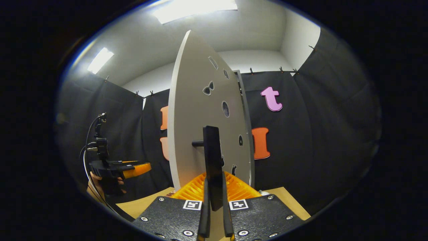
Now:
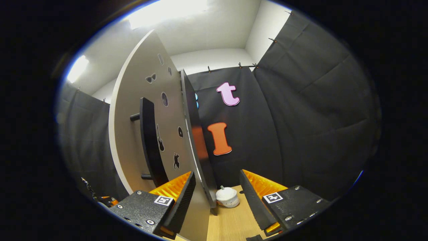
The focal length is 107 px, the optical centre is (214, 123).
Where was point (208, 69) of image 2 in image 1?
[251, 70]
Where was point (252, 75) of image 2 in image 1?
[293, 81]
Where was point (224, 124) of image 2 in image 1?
[266, 129]
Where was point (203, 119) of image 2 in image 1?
hidden
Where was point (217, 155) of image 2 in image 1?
[256, 159]
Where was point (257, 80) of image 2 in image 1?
[299, 87]
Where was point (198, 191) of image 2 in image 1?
hidden
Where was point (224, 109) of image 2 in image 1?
[267, 114]
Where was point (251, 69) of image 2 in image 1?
[292, 74]
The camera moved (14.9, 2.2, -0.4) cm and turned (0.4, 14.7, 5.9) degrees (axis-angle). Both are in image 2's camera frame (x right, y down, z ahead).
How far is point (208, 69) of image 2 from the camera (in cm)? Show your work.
Same point in image 1: (251, 70)
Lens distortion: too large to triangulate
Depth by eye ≈ 121.2 cm
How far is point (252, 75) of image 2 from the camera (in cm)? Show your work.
Same point in image 1: (293, 81)
Lens distortion: too large to triangulate
Depth by eye ≈ 112.1 cm
